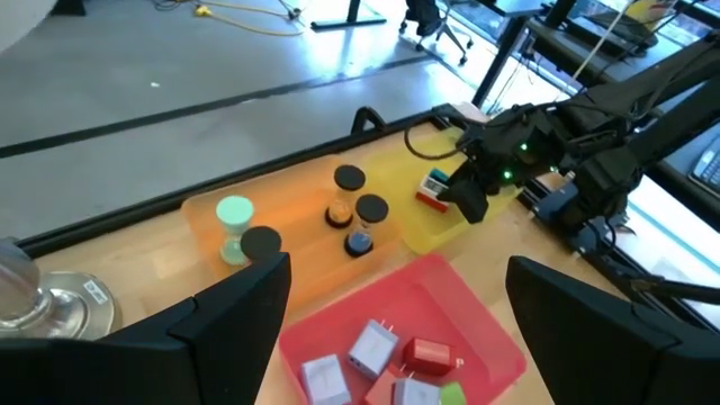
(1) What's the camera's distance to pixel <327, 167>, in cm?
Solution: approx. 60.9 cm
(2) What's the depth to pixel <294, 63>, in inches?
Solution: approx. 97.0 in
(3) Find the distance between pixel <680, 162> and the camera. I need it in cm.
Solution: approx. 85.8 cm
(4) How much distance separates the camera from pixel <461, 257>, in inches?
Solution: approx. 24.1 in
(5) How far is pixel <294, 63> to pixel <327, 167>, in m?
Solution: approx. 2.103 m
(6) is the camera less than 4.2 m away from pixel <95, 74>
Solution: yes
